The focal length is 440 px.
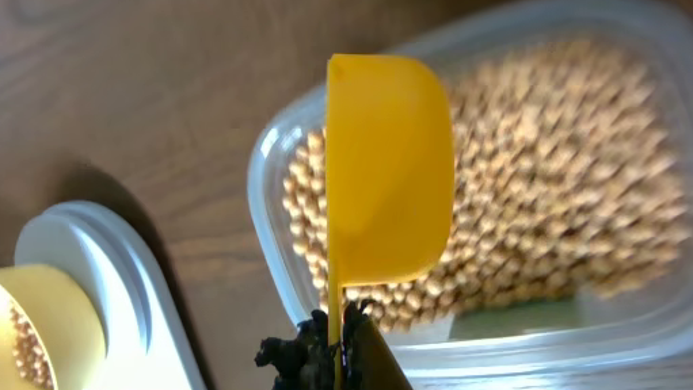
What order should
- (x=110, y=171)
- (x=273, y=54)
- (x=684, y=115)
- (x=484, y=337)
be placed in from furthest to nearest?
(x=110, y=171), (x=273, y=54), (x=484, y=337), (x=684, y=115)

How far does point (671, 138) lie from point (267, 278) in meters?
0.22

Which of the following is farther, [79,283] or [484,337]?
[79,283]

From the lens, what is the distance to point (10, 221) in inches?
15.52

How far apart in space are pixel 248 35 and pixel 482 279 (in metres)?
0.18

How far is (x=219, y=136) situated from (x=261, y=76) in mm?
49

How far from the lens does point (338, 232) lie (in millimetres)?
99

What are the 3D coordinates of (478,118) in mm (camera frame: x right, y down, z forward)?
(49, -29, 167)

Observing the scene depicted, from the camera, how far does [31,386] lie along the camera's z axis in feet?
1.04

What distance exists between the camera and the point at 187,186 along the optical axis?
29.6cm

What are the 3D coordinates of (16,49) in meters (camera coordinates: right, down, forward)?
(-0.265, -0.117, 0.338)

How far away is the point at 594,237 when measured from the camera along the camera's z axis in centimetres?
15.8

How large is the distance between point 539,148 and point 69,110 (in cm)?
33.2

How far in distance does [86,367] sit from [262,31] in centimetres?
24.4

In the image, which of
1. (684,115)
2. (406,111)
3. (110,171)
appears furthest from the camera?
(110,171)

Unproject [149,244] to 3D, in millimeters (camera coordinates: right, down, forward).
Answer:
(-148, 37, 323)

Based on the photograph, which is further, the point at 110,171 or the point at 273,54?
the point at 110,171

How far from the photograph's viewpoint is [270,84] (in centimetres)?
25.4

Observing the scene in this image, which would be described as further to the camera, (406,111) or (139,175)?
(139,175)

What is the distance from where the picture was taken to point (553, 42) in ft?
0.48

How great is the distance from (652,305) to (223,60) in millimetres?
241

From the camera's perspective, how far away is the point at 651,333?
0.14m

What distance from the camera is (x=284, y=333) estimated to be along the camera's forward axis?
0.29 metres
